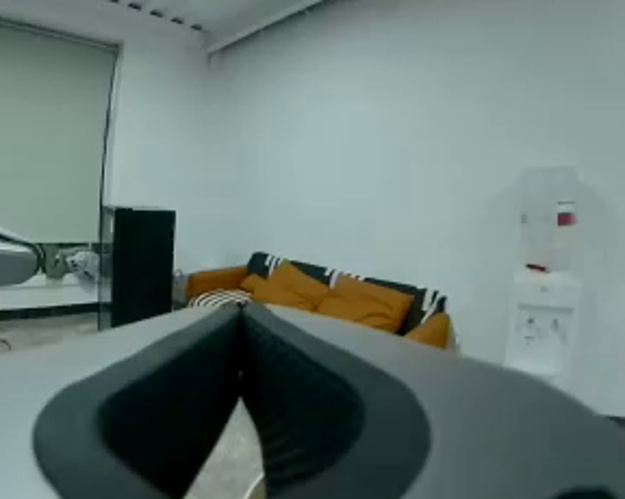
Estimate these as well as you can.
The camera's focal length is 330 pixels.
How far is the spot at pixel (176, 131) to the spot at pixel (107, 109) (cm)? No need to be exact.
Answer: about 78 centimeters
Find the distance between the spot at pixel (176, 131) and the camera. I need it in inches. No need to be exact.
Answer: about 122 inches
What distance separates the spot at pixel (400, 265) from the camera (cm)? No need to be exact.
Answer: about 225 centimeters
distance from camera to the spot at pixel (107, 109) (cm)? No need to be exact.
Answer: about 265 centimeters
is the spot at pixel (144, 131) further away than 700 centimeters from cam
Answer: no
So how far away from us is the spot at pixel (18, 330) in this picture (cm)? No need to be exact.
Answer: about 209 centimeters
